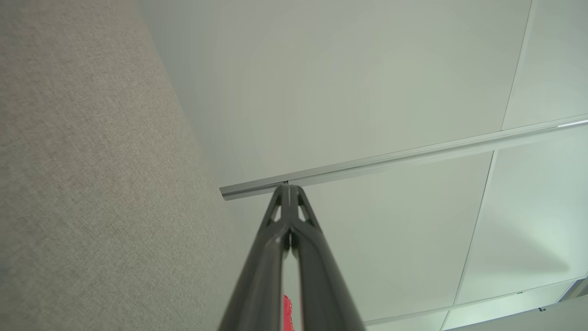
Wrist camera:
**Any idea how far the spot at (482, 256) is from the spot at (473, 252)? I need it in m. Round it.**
0.05 m or so.

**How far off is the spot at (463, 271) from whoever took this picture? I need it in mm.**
1151 mm.

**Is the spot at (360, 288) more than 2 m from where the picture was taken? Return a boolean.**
False

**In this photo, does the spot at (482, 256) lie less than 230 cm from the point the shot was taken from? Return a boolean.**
True

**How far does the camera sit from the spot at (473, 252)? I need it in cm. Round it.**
The spot at (473, 252) sits about 111 cm away.

